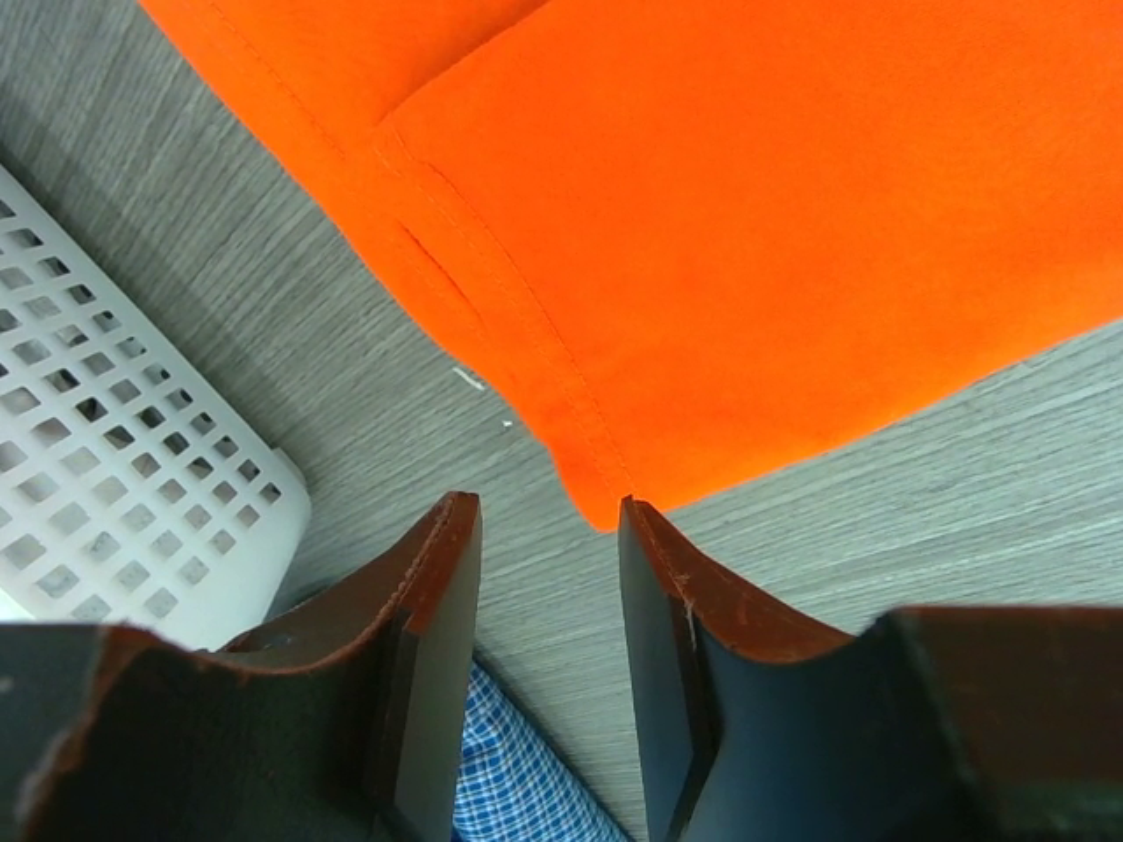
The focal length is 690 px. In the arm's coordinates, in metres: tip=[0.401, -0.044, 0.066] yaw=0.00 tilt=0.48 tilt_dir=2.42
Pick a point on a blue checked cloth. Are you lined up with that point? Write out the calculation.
Blue checked cloth: pixel (516, 793)
Where the gripper would land: (606, 414)
Error right in the image ≈ -0.024 m
Error up in the image ≈ -0.170 m
Image right, in the arm's axes = (cos(yaw), sin(yaw)) = (cos(0.00), sin(0.00)) = (1.000, 0.000)
Image up, in the arm's axes = (-sin(yaw), cos(yaw)) = (0.000, 1.000)
Move = error right · image right + error up · image up = -0.024 · (1.000, 0.000) + (-0.170) · (0.000, 1.000) = (-0.024, -0.170) m
New position = tip + move = (0.401, -0.044) + (-0.024, -0.170) = (0.377, -0.214) m
Distance to move = √((-0.024)² + (-0.170)²) = 0.172 m
Lined up (within 0.02 m)? 0.172 ≥ 0.02, so no
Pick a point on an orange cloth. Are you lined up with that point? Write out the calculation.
Orange cloth: pixel (723, 235)
Where the gripper would land: (606, 414)
Error right in the image ≈ 0.024 m
Error up in the image ≈ 0.050 m
Image right, in the arm's axes = (cos(yaw), sin(yaw)) = (cos(0.00), sin(0.00)) = (1.000, 0.000)
Image up, in the arm's axes = (-sin(yaw), cos(yaw)) = (0.000, 1.000)
Move = error right · image right + error up · image up = 0.024 · (1.000, 0.000) + 0.050 · (0.000, 1.000) = (0.024, 0.050) m
New position = tip + move = (0.401, -0.044) + (0.024, 0.050) = (0.425, 0.006) m
Distance to move = √(0.024² + 0.050²) = 0.055 m
Lined up (within 0.02 m)? 0.055 ≥ 0.02, so no
